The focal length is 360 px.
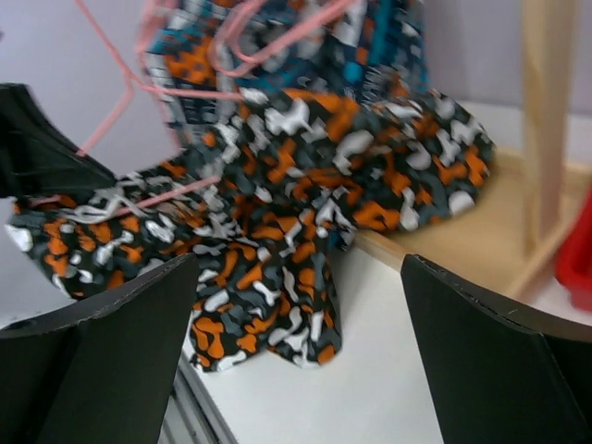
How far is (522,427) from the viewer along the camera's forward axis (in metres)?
0.075

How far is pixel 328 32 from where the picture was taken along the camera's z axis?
51.3 centimetres

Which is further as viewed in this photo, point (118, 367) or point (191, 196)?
point (191, 196)

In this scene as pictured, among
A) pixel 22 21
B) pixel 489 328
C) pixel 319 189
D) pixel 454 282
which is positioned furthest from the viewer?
pixel 22 21

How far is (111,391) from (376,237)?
46.8 centimetres

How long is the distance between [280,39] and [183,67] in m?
0.133

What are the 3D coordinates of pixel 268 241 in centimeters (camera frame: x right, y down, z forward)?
(-4.0, 3.6, 46.9)

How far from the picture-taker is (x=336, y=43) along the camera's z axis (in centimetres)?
52.8

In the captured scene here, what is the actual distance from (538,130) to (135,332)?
0.358 m

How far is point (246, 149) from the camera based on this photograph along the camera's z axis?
38.8 cm

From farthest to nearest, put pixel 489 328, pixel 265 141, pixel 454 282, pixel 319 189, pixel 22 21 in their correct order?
pixel 22 21 → pixel 319 189 → pixel 265 141 → pixel 454 282 → pixel 489 328

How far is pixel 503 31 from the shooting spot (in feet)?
1.904

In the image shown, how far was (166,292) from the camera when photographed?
121mm

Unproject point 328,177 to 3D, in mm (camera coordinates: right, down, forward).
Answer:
(35, -44, 447)

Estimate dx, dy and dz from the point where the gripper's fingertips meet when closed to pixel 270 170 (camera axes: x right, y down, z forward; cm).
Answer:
(-3.1, -6.4, 26.2)

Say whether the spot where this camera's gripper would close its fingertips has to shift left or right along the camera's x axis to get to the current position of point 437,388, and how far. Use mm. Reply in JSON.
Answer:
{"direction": "right", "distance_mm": 45}

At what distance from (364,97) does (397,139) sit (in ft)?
0.494

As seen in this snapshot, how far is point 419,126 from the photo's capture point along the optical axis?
0.485 meters

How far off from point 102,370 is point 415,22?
625 mm

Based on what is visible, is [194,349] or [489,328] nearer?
[489,328]

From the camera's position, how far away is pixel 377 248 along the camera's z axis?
53.0cm

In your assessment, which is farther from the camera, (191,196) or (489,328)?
(191,196)

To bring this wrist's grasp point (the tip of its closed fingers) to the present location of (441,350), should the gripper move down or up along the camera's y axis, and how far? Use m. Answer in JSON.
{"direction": "down", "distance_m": 0.026}

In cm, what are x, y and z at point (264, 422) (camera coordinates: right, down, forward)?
(-4.5, 26.3, 45.4)

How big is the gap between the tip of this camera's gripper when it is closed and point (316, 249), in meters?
0.332

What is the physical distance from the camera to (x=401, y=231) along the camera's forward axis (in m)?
0.556

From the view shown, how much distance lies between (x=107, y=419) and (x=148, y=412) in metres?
0.023
